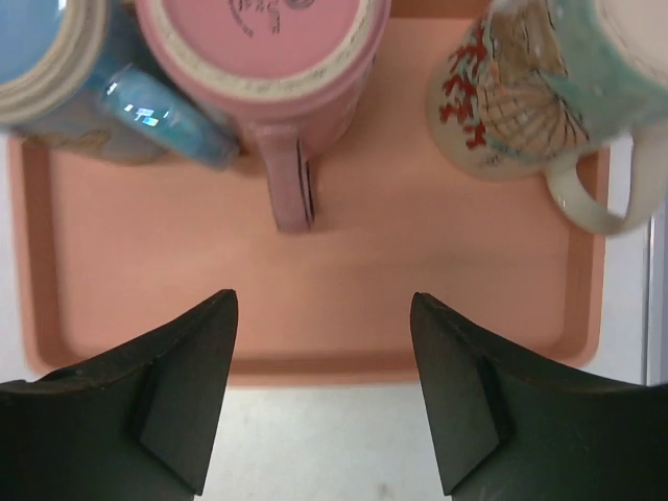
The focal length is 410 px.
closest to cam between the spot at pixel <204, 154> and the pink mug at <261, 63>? the pink mug at <261, 63>
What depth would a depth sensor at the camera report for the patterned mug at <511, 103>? 0.167 m
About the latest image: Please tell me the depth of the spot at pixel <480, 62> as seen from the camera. 0.177 m
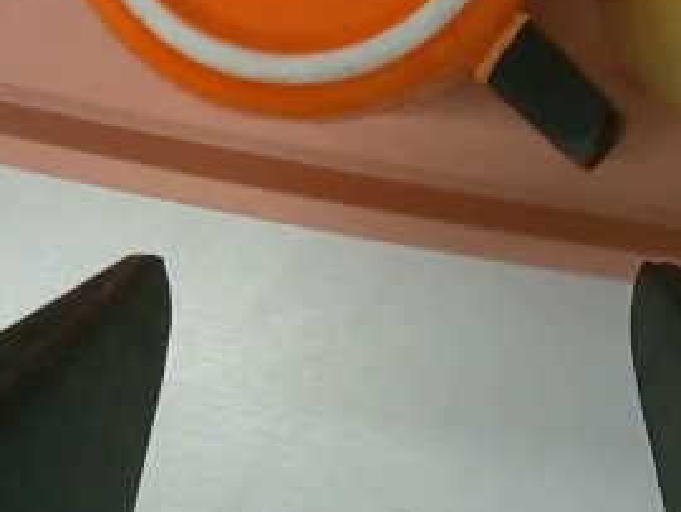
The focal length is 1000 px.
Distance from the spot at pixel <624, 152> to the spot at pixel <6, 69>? 0.156 m
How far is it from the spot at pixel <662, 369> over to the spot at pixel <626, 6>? 0.098 m
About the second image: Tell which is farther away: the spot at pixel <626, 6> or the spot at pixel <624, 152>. the spot at pixel <624, 152>
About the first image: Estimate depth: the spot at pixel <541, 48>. 0.139 m
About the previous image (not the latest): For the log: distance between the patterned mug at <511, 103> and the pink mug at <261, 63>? 0.103 m
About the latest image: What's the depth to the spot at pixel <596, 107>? 0.180 m
